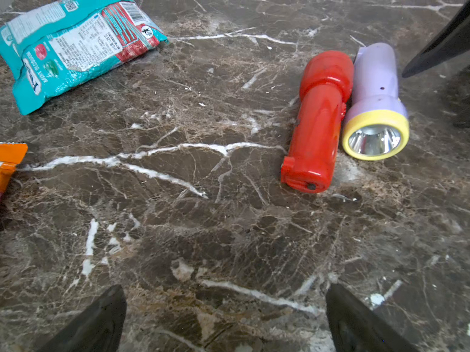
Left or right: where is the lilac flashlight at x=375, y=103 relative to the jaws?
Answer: Confirmed: right.
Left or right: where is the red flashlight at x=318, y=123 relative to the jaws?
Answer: Confirmed: right.
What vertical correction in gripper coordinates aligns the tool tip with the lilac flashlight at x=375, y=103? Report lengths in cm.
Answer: Move the gripper 6.7 centimetres up.
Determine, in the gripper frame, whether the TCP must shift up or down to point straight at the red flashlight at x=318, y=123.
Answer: Move up.
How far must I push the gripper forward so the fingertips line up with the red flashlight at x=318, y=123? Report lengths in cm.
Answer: Approximately 10.3 centimetres.
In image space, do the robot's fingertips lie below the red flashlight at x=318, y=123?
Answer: Yes.
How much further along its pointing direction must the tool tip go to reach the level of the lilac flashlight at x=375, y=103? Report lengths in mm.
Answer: 107 millimetres forward.
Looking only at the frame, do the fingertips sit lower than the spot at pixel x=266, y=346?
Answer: No.
